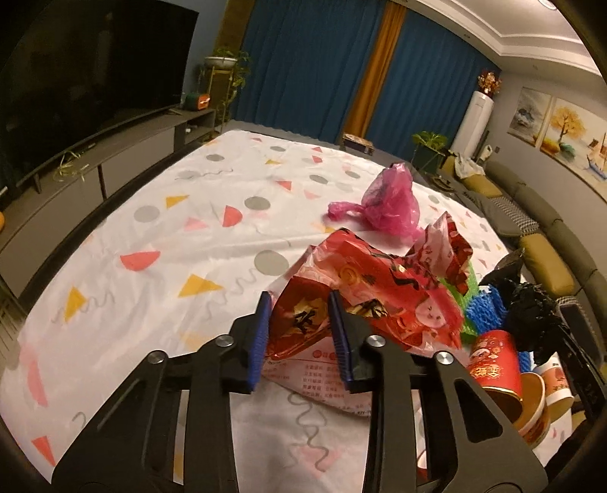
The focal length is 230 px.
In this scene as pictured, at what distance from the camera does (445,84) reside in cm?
220.0

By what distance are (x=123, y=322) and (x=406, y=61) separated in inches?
138.36

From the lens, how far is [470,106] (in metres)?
2.16

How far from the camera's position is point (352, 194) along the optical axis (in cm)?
37.1

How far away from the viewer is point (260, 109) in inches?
110.09

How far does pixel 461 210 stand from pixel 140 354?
2.313 ft

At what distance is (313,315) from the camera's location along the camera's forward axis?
0.11m

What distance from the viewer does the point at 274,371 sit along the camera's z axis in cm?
12.8

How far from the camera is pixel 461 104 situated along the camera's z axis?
231.8 cm

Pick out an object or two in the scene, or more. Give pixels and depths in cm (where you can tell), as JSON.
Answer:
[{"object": "red printed plastic bag", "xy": [364, 303], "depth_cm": 10.8}, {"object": "red paper cup", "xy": [493, 364]}, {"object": "pink plastic bag", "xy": [383, 201], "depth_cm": 26.5}, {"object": "patterned cloth", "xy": [171, 235], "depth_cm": 20.5}]

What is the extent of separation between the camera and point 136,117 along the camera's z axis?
1.04 m

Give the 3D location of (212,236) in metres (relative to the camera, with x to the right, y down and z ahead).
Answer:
(-0.089, -0.005, 0.220)

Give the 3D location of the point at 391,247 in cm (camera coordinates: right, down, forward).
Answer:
(11.6, 0.8, 28.3)

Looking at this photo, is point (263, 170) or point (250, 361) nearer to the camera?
point (250, 361)

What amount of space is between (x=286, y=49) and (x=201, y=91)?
4.759 feet

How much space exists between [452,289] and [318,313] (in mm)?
175

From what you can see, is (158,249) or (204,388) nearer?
(204,388)

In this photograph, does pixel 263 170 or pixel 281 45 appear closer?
pixel 263 170
